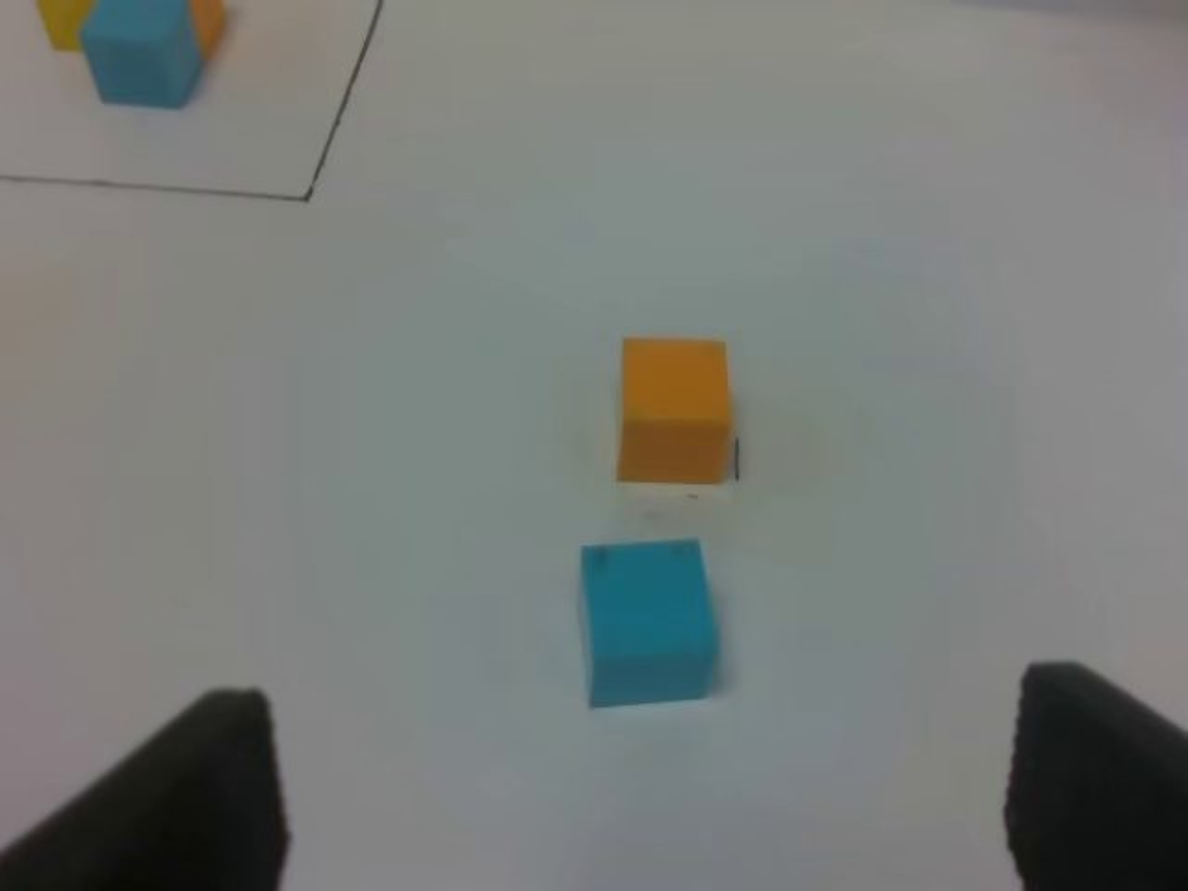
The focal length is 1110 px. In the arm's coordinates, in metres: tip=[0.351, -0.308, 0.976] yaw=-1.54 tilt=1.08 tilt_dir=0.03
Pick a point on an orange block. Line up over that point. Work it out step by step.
Orange block: pixel (674, 440)
Where the gripper would land: below the picture
Error right in the picture: about 0.027 m
Error up in the picture: about 0.214 m
Picture right, in the arm's axes = (cos(yaw), sin(yaw)) = (cos(-1.54), sin(-1.54)) = (0.031, -1.000)
Picture up, in the arm's axes = (-sin(yaw), cos(yaw)) = (1.000, 0.031)
Move = error right * picture right + error up * picture up = 0.027 * (0.031, -1.000) + 0.214 * (1.000, 0.031) = (0.215, -0.020) m
Goal = tip + move = (0.351, -0.308) + (0.215, -0.020) = (0.566, -0.328) m
Length of the move = sqrt(0.215^2 + (-0.020)^2) = 0.216 m
Already lined up (within 0.02 m)? 0.216 >= 0.02, so no
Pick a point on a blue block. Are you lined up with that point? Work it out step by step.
Blue block: pixel (645, 593)
Where the gripper would land: below the picture
Error right in the picture: about 0.013 m
Error up in the picture: about 0.143 m
Picture right, in the arm's axes = (cos(yaw), sin(yaw)) = (cos(-1.54), sin(-1.54)) = (0.031, -1.000)
Picture up, in the arm's axes = (-sin(yaw), cos(yaw)) = (1.000, 0.031)
Move = error right * picture right + error up * picture up = 0.013 * (0.031, -1.000) + 0.143 * (1.000, 0.031) = (0.143, -0.009) m
Goal = tip + move = (0.351, -0.308) + (0.143, -0.009) = (0.494, -0.317) m
Length of the move = sqrt(0.143^2 + (-0.009)^2) = 0.143 m
Lined up (within 0.02 m)? 0.143 >= 0.02, so no
